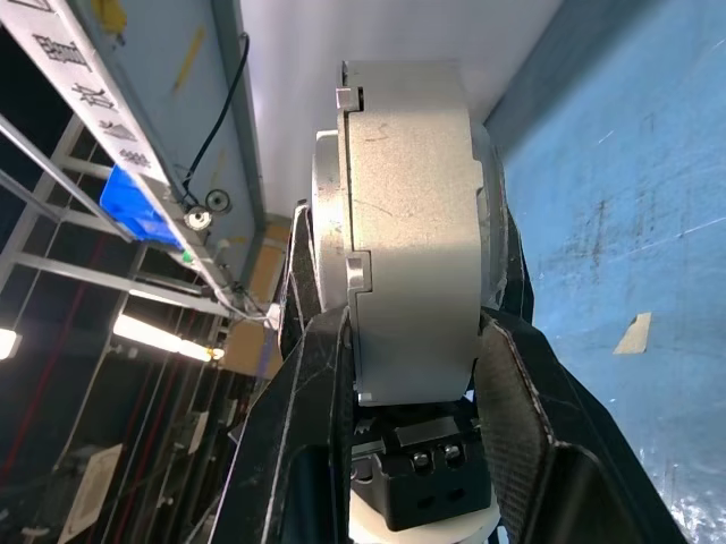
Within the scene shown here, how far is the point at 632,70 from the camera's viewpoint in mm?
396

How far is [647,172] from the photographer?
33.4 centimetres

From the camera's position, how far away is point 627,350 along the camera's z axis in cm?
29.6

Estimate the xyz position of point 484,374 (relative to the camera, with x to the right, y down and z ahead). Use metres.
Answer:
(0.024, 0.019, 0.084)

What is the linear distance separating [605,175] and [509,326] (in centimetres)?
38.0

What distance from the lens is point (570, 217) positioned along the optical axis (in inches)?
17.09

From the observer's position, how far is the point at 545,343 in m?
0.074

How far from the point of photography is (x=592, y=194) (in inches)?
15.91

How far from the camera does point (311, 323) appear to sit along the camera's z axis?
81 mm

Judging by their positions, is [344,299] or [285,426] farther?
[344,299]

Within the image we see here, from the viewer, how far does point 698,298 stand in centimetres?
25.2

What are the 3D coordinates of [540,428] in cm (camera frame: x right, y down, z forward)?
(2.6, 2.2, 6.3)

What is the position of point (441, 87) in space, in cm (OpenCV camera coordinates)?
(1.7, -3.8, 9.1)

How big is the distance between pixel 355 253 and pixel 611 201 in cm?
36.2

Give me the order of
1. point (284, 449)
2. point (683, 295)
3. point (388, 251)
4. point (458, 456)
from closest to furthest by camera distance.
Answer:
point (284, 449) < point (388, 251) < point (458, 456) < point (683, 295)

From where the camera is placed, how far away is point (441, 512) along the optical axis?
126 millimetres

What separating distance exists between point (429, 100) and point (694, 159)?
0.952 ft

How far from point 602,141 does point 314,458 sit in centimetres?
44.9

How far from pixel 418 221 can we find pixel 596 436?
0.145 ft

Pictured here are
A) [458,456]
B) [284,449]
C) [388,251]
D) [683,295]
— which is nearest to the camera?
[284,449]

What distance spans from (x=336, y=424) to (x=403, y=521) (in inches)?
2.96

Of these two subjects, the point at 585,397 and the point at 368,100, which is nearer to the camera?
the point at 585,397

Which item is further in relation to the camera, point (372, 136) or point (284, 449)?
point (372, 136)
